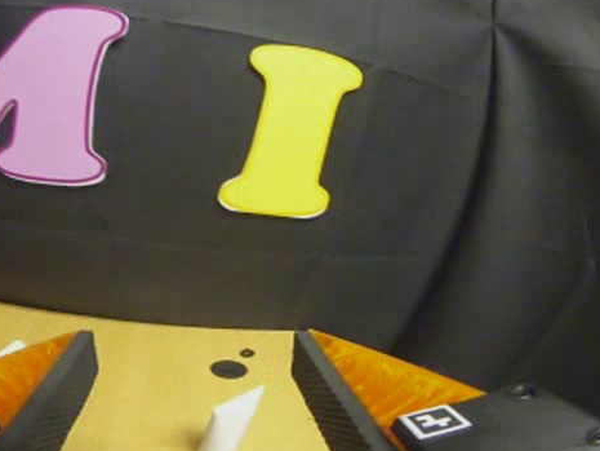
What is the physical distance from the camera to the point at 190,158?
1.560ft

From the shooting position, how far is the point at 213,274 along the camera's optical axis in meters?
0.563

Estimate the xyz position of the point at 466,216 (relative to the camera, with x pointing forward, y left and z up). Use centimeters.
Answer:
(68.7, -32.4, 1.5)

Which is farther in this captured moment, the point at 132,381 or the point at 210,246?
the point at 210,246

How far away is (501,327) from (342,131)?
0.509 m

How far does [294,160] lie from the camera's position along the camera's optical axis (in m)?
0.522

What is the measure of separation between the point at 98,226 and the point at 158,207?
3.48 inches

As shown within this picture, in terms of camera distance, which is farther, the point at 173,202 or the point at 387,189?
the point at 387,189

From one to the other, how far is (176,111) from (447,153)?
1.434 ft

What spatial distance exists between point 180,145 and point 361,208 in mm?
288

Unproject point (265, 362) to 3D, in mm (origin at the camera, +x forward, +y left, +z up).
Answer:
(570, 43, -239)

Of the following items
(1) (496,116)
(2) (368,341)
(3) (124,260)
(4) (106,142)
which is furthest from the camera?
(2) (368,341)

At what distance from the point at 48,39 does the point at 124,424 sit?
21.46 inches

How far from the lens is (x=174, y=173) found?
18.78 inches

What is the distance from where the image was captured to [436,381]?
0.349 feet

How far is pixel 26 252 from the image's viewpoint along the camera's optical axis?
17.99 inches

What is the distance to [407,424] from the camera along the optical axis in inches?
3.07

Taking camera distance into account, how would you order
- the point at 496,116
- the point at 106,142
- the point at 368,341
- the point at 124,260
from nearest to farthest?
the point at 106,142 < the point at 124,260 < the point at 496,116 < the point at 368,341

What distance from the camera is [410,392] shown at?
0.102m

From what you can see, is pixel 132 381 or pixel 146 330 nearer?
pixel 132 381

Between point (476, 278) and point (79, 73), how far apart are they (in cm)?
74.5

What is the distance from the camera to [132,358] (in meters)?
0.499

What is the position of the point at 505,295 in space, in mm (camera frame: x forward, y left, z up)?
(636, -402, -147)
